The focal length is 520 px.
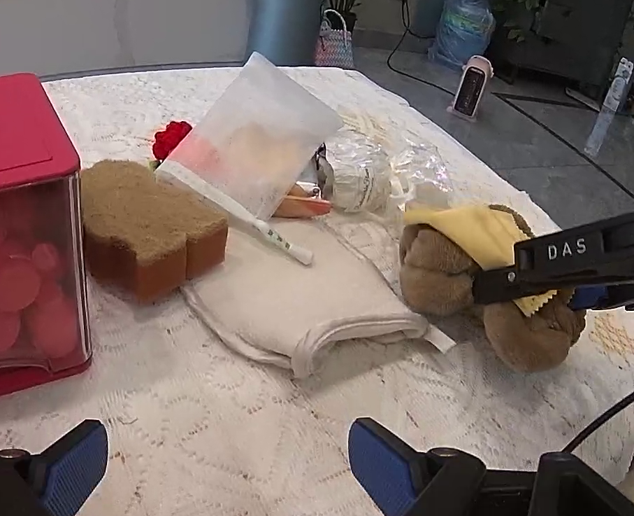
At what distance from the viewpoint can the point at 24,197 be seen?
6.93 inches

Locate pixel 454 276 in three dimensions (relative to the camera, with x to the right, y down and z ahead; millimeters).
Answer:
(83, 10, 306)

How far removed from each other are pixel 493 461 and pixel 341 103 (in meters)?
0.445

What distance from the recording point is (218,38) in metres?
1.755

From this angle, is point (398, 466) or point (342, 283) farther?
point (342, 283)

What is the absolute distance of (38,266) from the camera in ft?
0.649

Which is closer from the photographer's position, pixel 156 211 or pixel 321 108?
pixel 156 211

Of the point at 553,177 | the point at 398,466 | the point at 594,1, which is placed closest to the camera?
the point at 398,466

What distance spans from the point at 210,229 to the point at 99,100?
0.290 m

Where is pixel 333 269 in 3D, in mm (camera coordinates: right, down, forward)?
(11, 7, 342)

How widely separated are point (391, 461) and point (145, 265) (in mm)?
192

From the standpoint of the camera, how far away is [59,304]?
21.5cm

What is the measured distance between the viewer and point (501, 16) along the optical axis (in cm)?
251.3

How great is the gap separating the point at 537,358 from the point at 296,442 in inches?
5.96

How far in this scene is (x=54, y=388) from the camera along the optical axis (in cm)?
22.8

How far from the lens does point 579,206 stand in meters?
1.625

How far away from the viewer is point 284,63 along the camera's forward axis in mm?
1744

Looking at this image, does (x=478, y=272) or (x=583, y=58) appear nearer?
(x=478, y=272)

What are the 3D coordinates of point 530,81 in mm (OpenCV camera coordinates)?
(1333, -1081, 2885)

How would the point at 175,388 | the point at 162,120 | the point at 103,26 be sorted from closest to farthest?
the point at 175,388
the point at 162,120
the point at 103,26

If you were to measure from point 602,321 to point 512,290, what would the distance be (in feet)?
0.621

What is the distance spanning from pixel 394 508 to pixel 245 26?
1.921 m

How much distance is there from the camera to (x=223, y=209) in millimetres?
333
